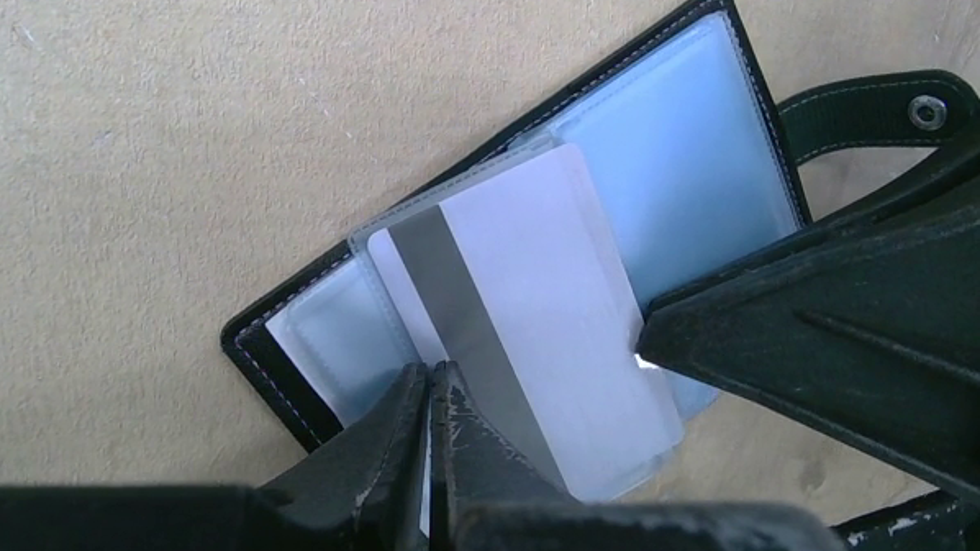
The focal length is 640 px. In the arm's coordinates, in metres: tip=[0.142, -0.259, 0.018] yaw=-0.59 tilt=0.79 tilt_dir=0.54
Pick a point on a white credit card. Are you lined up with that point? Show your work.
White credit card: at (505, 279)
Going straight down, the gripper lands at: (416, 367)
Offset right in the picture ≈ 0.017 m
Offset up in the picture ≈ 0.023 m
Picture right, in the arm's axes = (cos(yaw), sin(yaw)) = (cos(-0.59), sin(-0.59)) = (0.831, -0.556)
Picture up, in the arm's axes = (-sin(yaw), cos(yaw)) = (0.556, 0.831)
Move = offset right × picture right + offset up × picture up = 0.017 × (0.831, -0.556) + 0.023 × (0.556, 0.831) = (0.027, 0.010) m
Goal = tip + move = (0.142, -0.259) + (0.027, 0.010) = (0.169, -0.249) m
Length of the move = √(0.027² + 0.010²) = 0.029 m
Lined up (within 0.02 m)? 0.029 ≥ 0.02, so no
